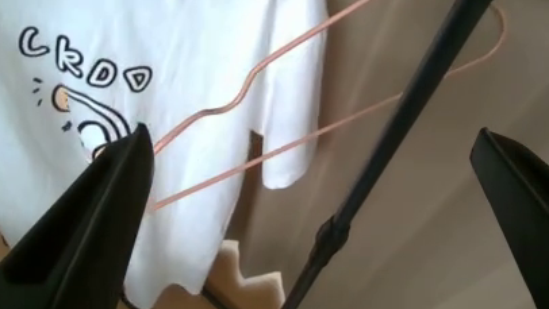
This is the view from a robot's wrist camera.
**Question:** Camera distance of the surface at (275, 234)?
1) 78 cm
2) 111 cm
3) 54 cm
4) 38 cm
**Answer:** 2

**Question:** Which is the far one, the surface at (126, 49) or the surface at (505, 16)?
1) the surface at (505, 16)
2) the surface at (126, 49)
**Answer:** 2

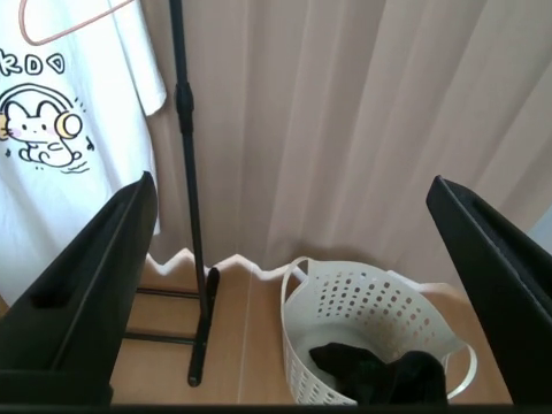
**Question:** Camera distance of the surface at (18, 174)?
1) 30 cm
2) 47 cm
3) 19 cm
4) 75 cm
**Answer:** 4

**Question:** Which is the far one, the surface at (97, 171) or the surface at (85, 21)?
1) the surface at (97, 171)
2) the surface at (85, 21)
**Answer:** 1

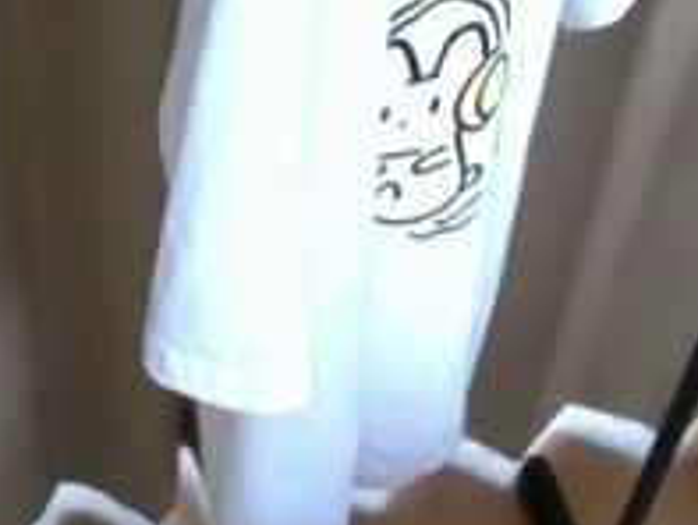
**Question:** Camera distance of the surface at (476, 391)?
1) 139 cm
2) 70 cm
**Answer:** 1

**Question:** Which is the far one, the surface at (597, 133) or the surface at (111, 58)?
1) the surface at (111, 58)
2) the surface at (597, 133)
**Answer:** 2

